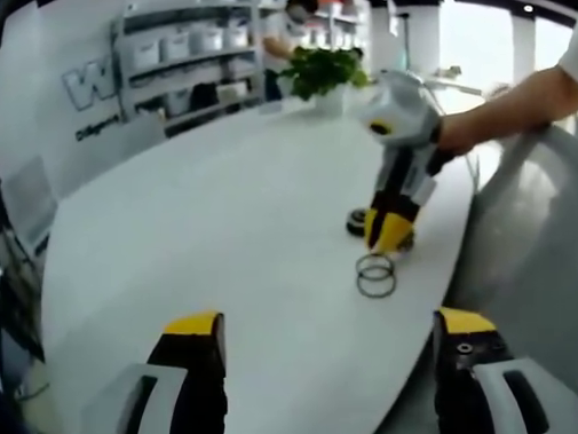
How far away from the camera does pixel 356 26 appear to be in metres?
3.323

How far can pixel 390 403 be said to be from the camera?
0.143 metres

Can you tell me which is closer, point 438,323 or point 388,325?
point 438,323

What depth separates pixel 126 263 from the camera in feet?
1.115

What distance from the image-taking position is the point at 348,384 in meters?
0.168

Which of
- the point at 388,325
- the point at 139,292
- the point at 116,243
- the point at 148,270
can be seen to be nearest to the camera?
the point at 388,325

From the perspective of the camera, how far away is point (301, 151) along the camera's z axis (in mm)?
604

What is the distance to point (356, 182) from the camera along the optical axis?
0.438 metres

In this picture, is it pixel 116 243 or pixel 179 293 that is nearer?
pixel 179 293

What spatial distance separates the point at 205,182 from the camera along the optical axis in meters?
0.538

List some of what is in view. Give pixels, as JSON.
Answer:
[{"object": "rings", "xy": [373, 276]}]

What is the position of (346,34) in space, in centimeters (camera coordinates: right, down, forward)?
(87.4, -311.1, 322.6)

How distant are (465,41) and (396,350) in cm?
543.2

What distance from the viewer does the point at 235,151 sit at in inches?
26.87

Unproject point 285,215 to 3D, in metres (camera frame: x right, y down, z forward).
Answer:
(-0.005, -0.002, 0.384)

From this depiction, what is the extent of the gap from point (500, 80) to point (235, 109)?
4784 millimetres

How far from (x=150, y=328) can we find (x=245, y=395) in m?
0.146

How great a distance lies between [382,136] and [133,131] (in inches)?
50.97
